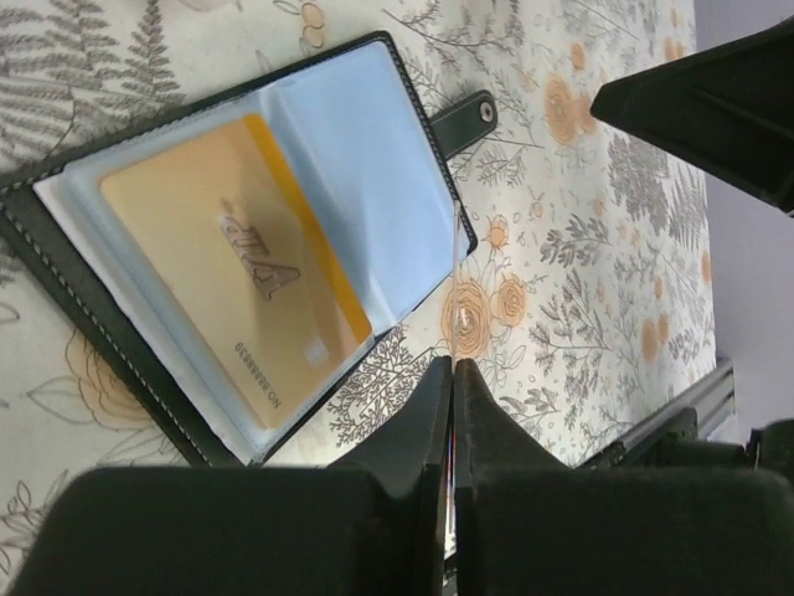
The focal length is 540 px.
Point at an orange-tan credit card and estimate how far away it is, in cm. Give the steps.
Pixel: (210, 205)
Endpoints: (175, 146), (333, 376)
Size in pixels = √((333 − 175)² + (376 − 146)²) = 279 px
True size ≈ 8.5 cm
Depth = focal length × true size ÷ size in pixels = 540 × 8.5 ÷ 279 = 16.5 cm
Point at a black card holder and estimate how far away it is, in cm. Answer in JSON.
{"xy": [13, 210], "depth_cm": 12.0}
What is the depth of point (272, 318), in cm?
16.7
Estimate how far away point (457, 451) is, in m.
0.087
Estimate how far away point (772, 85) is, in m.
0.190
